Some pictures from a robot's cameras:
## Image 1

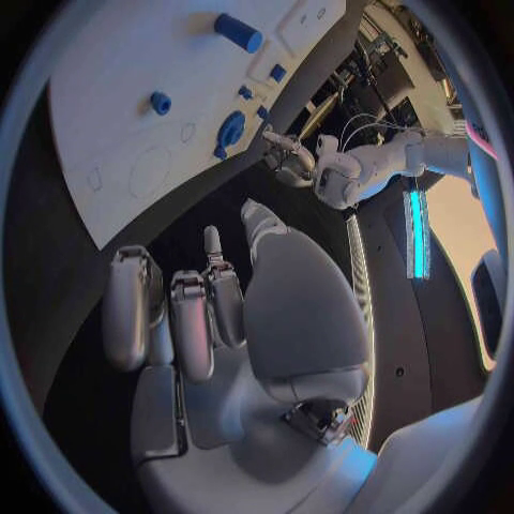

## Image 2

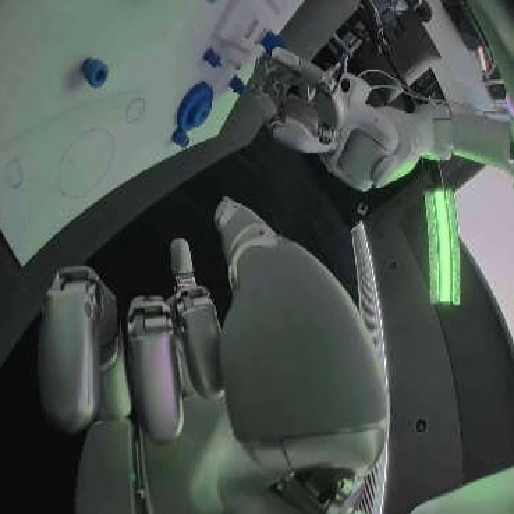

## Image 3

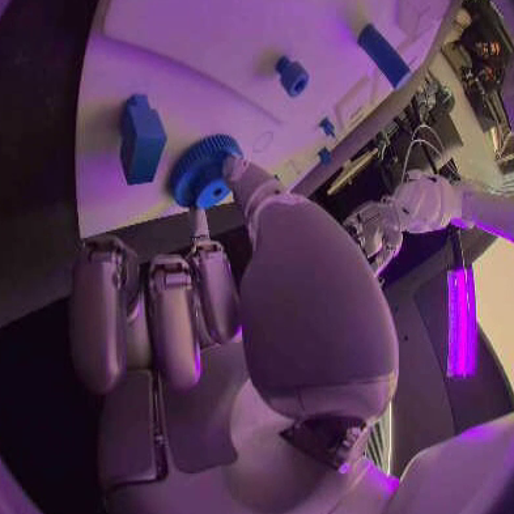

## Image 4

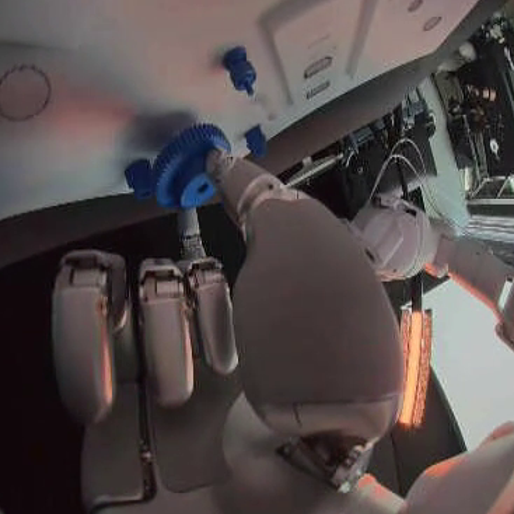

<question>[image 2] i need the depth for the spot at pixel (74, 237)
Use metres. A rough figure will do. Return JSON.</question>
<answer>{"estimate_m": 0.16}</answer>
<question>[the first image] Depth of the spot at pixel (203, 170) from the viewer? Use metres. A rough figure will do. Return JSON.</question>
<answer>{"estimate_m": 0.27}</answer>
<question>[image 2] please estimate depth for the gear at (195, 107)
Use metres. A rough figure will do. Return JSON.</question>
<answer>{"estimate_m": 0.21}</answer>
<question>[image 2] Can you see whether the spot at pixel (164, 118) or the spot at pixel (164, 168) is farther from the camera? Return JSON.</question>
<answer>{"estimate": "spot at pixel (164, 168)"}</answer>
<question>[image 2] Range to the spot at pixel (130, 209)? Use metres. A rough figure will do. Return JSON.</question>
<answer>{"estimate_m": 0.27}</answer>
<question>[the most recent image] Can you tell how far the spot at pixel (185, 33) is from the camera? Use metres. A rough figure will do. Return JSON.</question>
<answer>{"estimate_m": 0.05}</answer>
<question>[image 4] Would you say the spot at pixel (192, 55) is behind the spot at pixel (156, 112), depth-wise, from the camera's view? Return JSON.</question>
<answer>{"estimate": false}</answer>
